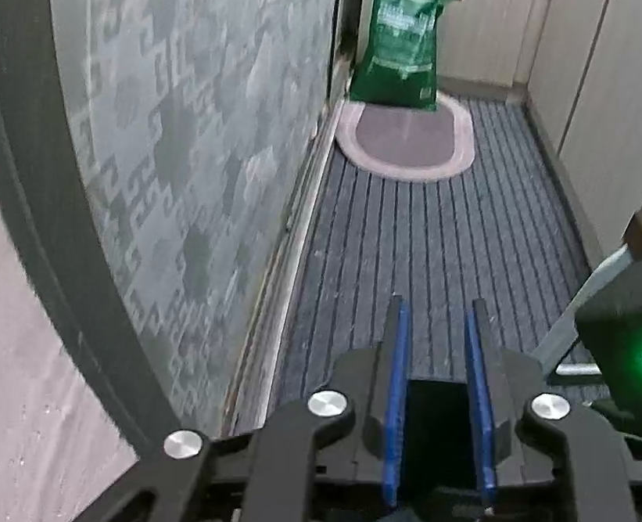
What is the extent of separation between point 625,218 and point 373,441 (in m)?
0.874

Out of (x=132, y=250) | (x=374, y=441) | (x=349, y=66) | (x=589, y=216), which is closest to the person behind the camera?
(x=374, y=441)

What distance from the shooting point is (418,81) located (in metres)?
1.346

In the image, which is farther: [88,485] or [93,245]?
[93,245]

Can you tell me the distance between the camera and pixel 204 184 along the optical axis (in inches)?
15.63

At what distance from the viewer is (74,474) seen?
6.00 inches

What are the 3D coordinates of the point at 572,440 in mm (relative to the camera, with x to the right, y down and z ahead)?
(41, 33, 71)

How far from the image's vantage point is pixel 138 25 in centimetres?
23.1

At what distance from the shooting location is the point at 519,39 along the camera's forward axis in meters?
1.323

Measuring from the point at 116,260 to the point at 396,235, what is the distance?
78.0 centimetres

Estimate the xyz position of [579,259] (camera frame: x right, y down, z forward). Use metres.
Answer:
(0.558, 0.008, 0.940)

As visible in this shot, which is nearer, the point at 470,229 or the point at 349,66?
the point at 470,229

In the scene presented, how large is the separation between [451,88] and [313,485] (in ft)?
5.271

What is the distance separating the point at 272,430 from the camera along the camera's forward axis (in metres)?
0.080

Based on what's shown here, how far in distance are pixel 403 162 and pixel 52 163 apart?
107.8cm

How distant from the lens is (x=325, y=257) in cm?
93.8

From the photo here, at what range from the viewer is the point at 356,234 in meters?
0.989

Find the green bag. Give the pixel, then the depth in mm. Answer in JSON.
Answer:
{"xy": [403, 37], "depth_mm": 1285}
